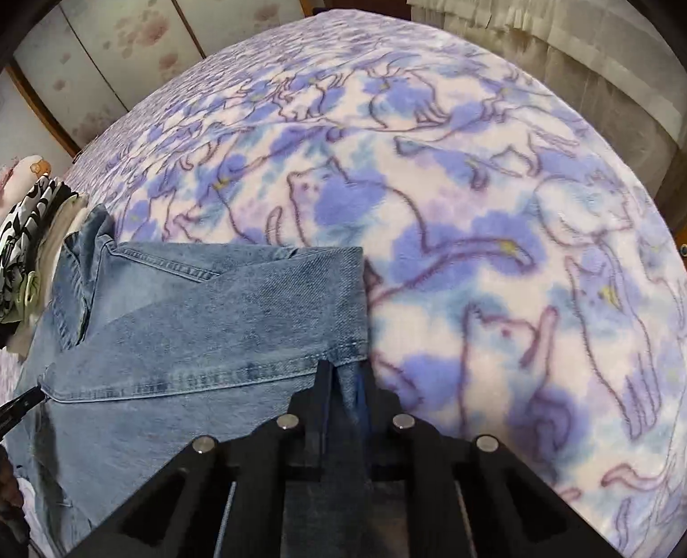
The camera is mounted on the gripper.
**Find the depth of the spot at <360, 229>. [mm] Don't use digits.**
One hundred forty-eight millimetres.

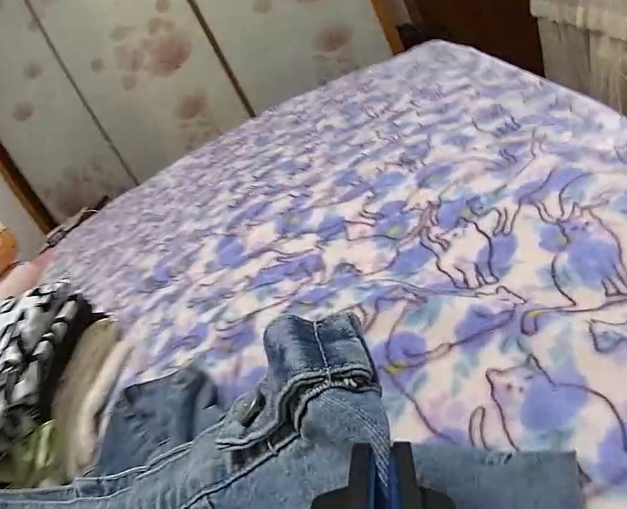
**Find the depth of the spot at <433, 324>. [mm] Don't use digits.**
Three hundred twenty-one millimetres.

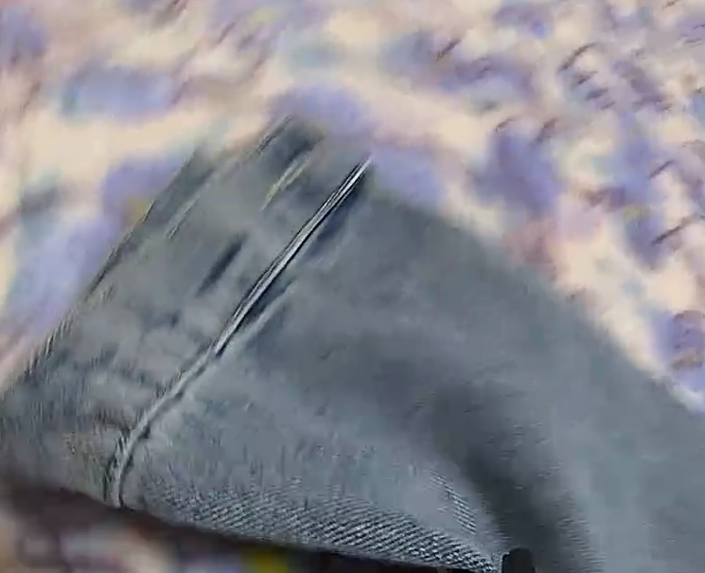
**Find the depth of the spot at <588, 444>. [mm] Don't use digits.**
One hundred fifty-six millimetres.

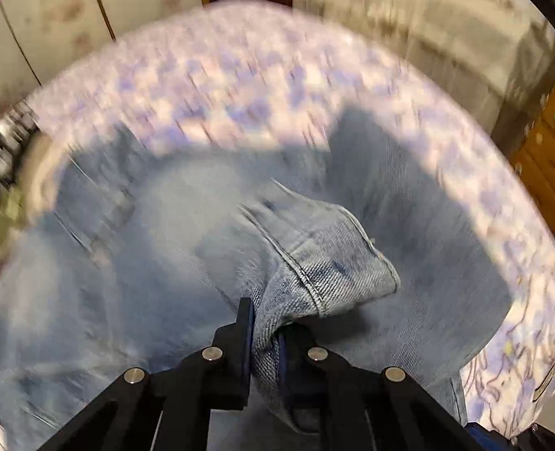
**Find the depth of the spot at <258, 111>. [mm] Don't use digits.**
Three hundred nineteen millimetres.

